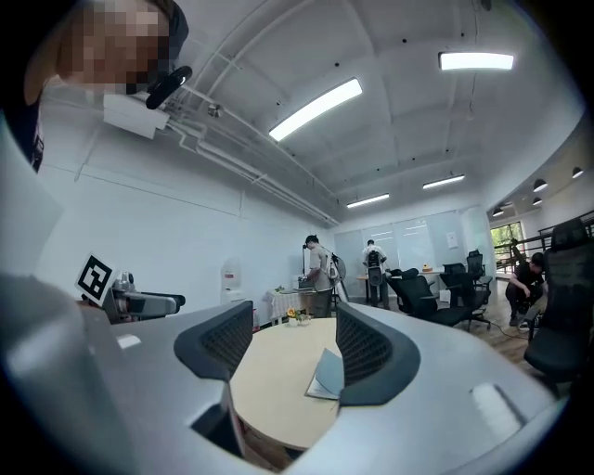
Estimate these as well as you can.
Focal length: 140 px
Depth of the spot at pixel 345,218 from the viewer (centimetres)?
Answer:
The spot at pixel 345,218 sits about 500.6 centimetres away.
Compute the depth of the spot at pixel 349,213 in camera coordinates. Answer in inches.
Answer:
Maybe 194.6 inches.
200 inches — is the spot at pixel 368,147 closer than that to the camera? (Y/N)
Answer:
Y
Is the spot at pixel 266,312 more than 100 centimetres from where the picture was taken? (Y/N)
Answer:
Y
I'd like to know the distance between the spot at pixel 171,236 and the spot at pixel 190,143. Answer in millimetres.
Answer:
Just about 1338 millimetres.
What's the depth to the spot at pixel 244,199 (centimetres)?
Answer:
Depth: 256.5 centimetres.
